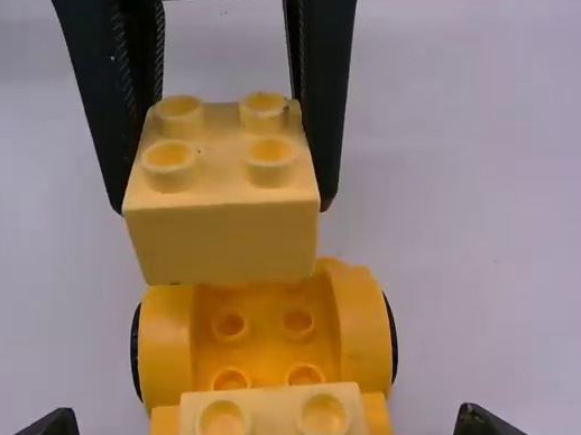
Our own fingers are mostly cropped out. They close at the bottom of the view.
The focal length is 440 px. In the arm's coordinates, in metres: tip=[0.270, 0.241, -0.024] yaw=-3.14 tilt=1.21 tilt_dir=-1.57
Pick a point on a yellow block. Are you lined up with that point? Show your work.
Yellow block: at (316, 329)
Going straight down, the gripper lands at: (268, 431)
Gap right in the image ~ 0.012 m
Gap up in the image ~ 0.021 m
Image right, in the arm's axes = (cos(yaw), sin(yaw)) = (cos(-3.14), sin(-3.14)) = (-1.000, -0.002)
Image up, in the arm's axes = (-sin(yaw), cos(yaw)) = (0.002, -1.000)
Move = gap right * image right + gap up * image up = 0.012 * (-1.000, -0.002) + 0.021 * (0.002, -1.000) = (-0.012, -0.021) m
Target = tip + move = (0.270, 0.241) + (-0.012, -0.021) = (0.258, 0.220) m
Distance to move = sqrt((-0.012)**2 + (-0.021)**2) = 0.024 m
Lined up (within 0.02 m)? 0.024 >= 0.02, so no
